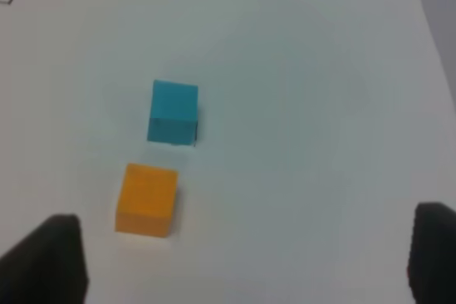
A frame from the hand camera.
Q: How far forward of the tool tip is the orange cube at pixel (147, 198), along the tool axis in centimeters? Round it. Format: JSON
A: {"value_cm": 22}
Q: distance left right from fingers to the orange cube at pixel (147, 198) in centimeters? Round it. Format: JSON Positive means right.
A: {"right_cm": -6}
